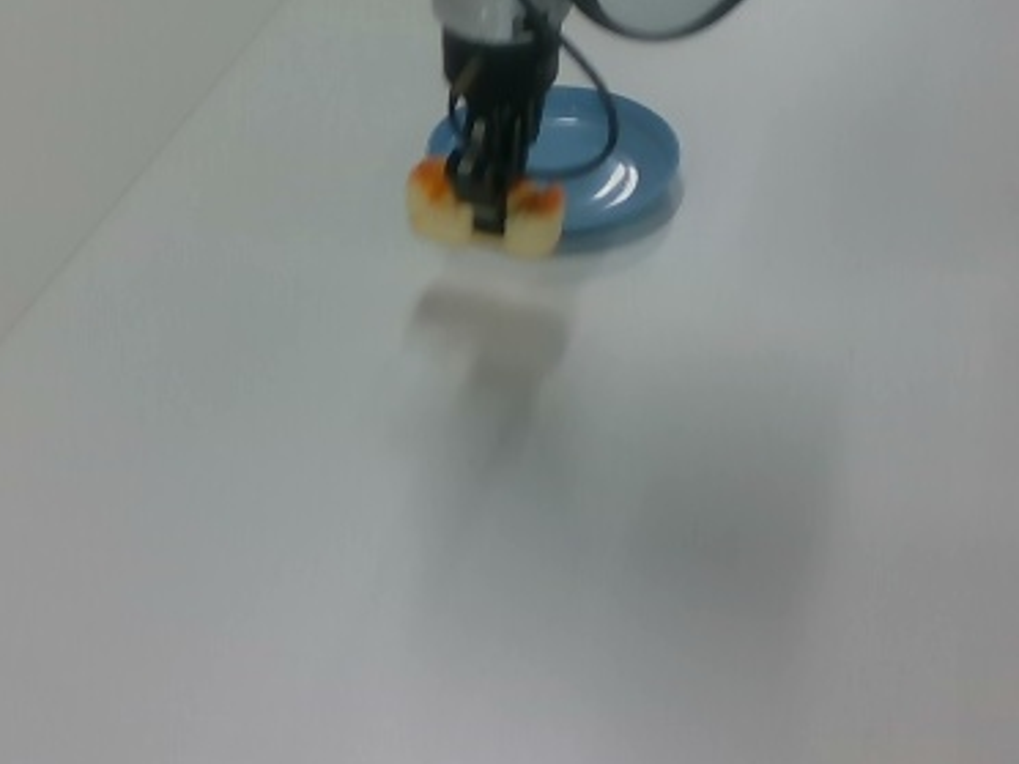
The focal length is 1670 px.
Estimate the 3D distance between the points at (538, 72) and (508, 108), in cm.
2.9
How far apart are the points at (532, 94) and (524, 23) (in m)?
0.061
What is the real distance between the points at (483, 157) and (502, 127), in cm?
2.4
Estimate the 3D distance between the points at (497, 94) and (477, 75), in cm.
1.8
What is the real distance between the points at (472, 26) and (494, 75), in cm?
4.1
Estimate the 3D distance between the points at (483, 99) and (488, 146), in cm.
3.4
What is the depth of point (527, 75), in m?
1.021
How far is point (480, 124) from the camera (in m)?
1.045
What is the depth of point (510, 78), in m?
1.018
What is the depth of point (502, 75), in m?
1.017
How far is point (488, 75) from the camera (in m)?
1.019
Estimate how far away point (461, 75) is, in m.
1.029
